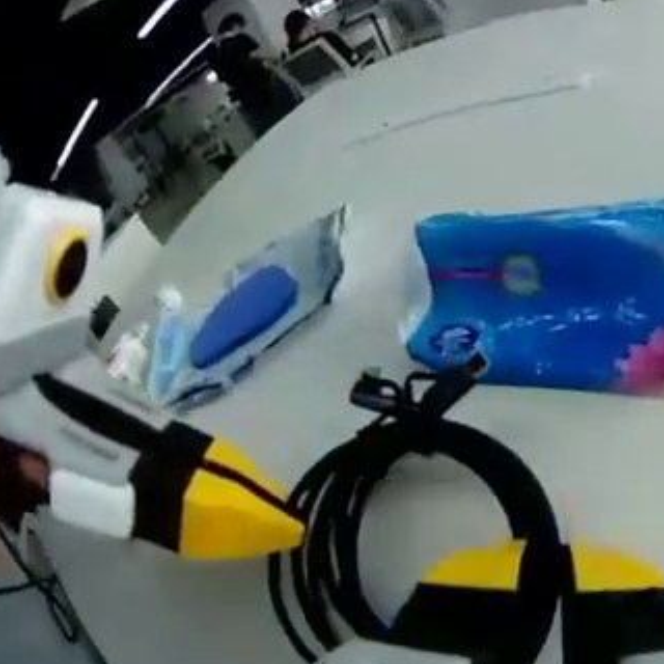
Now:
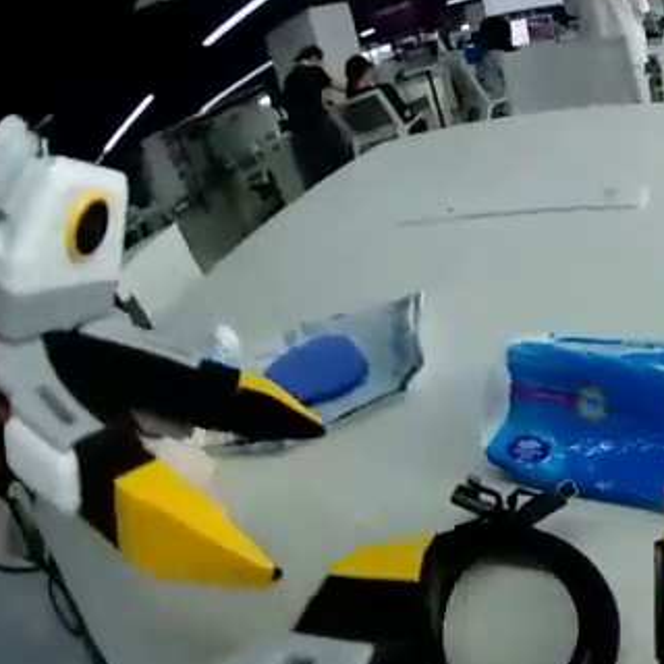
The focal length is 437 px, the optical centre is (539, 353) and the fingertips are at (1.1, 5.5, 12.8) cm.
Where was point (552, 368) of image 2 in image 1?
[469, 239]
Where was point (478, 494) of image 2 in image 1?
[378, 389]
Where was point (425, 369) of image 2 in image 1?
[347, 275]
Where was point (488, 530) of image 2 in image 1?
[397, 432]
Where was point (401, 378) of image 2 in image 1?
[325, 290]
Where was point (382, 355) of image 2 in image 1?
[310, 273]
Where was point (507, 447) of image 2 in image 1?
[430, 339]
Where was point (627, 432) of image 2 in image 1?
[566, 303]
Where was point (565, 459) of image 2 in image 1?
[494, 343]
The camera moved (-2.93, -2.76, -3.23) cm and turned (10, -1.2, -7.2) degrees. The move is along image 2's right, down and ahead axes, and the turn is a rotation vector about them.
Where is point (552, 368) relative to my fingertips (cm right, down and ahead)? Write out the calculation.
Match in image 1: (469, 239)
Lens distortion: small
Without the rotation = (469, 239) rotated by (-10, 1.2, 7.2) degrees = (490, 311)
Shift in x = 490 - 552 = -62 px
Pixels from centre = 490 - 539 = -49 px
Depth = (focal length * move right - pixels from centre * move ahead) / shift = (437 * (-2.93) - (-49) * (-3.23)) / (-62) = (-1280.41 - 158.27) / (-62) = -1438.68 / (-62) = 23.2 cm
Right of the camera = (x - centre x) * depth / focal length = (552 - 539) * 23.2 / 437 = 0.7 cm
Down from the camera = (y - centre y) * depth / focal length = (368 - 353) * 23.2 / 437 = 0.8 cm
From the fingertips = (right, down, depth) - fingertips = (0.7, 0.8, 23.2) - (1.1, 5.5, 12.8) = (-0.4, -4.7, 10.4) cm
Would closing now pinch that exact spot? no
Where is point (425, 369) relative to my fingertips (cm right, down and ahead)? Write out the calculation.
Match in image 1: (347, 275)
Lens distortion: too large to triangulate
Estimated depth ~ 29.9 cm
Right of the camera ~ -8.0 cm
Down from the camera ~ 1.1 cm
From the fingertips = (right, down, depth) - fingertips = (-8.0, 1.1, 29.9) - (1.1, 5.5, 12.8) = (-9.1, -4.4, 17.1) cm
Would closing now pinch that exact spot? no
